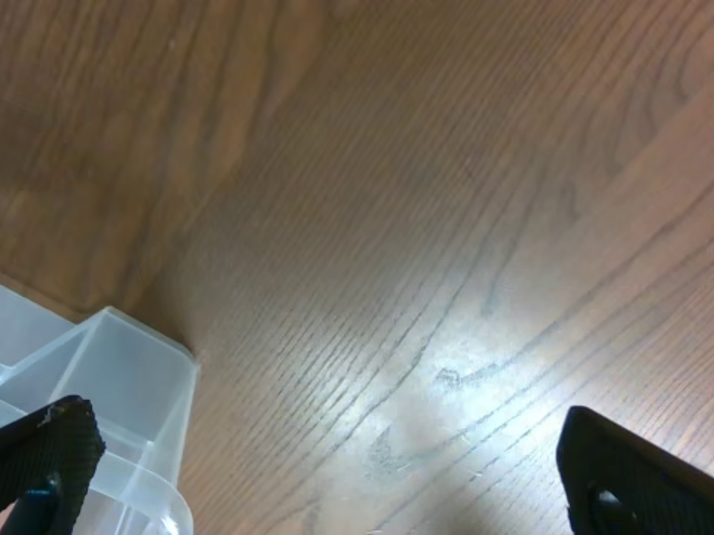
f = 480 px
Query: Tell me the distance between pixel x=689, y=458 and pixel x=55, y=439. I need it in metres. Answer in JSON.
Result: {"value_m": 0.419}
Query: Check the photo: how much farther is pixel x=689, y=458 than pixel x=429, y=272? I need it in metres. Answer in JSON.
Result: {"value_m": 0.064}
Query: distance from camera to pixel x=98, y=138? I need it in metres. Answer in JSON.
Result: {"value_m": 0.252}
